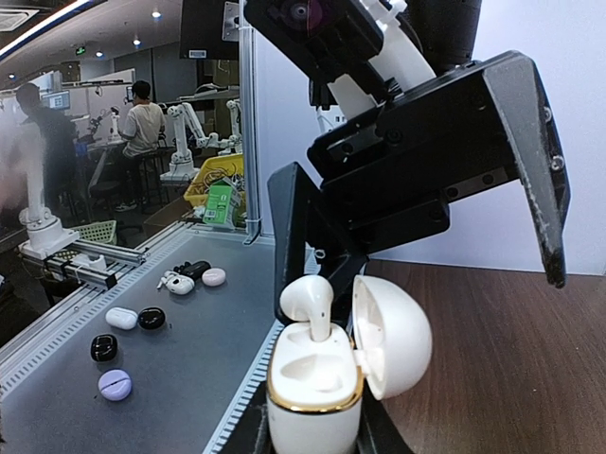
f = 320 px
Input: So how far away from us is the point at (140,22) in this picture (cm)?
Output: 332.4 centimetres
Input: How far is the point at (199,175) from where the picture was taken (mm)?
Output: 1058 millimetres
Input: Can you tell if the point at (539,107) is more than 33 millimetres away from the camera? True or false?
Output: true
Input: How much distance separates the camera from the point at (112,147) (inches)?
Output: 115.8 inches
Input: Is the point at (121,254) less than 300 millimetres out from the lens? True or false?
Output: false
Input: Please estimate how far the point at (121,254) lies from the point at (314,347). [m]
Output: 0.767 metres
